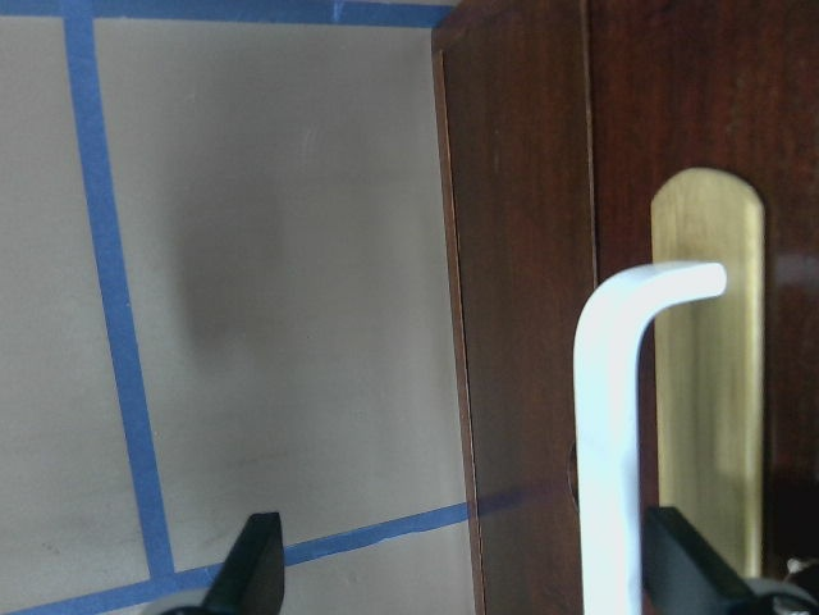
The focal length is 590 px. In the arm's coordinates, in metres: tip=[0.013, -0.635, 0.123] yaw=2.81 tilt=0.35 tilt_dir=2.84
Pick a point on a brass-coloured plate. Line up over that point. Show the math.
Brass-coloured plate: at (707, 212)
Where the gripper would land: (350, 409)
Gap right in the image ≈ 0.044 m
Gap up in the image ≈ 0.080 m
Image right, in the arm's axes = (cos(yaw), sin(yaw)) = (cos(2.81), sin(2.81)) = (-0.946, 0.326)
Image up, in the arm's axes = (-sin(yaw), cos(yaw)) = (-0.326, -0.946)
Move = gap right · image right + gap up · image up = 0.044 · (-0.946, 0.326) + 0.080 · (-0.326, -0.946) = (-0.068, -0.061) m
Goal = tip + move = (0.013, -0.635) + (-0.068, -0.061) = (-0.055, -0.696) m
Length of the move = √((-0.068)² + (-0.061)²) = 0.091 m
Lined up to begin with (within 0.02 m)? 0.091 ≥ 0.02, so no
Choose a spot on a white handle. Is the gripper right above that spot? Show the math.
White handle: at (621, 308)
Where the gripper would land: (350, 409)
Gap right in the image ≈ 0.021 m
Gap up in the image ≈ 0.060 m
Image right, in the arm's axes = (cos(yaw), sin(yaw)) = (cos(2.81), sin(2.81)) = (-0.946, 0.326)
Image up, in the arm's axes = (-sin(yaw), cos(yaw)) = (-0.326, -0.946)
Move = gap right · image right + gap up · image up = 0.021 · (-0.946, 0.326) + 0.060 · (-0.326, -0.946) = (-0.039, -0.050) m
Goal = tip + move = (0.013, -0.635) + (-0.039, -0.050) = (-0.026, -0.685) m
Length of the move = √((-0.039)² + (-0.050)²) = 0.063 m
Lined up (within 0.02 m)? 0.063 ≥ 0.02, so no
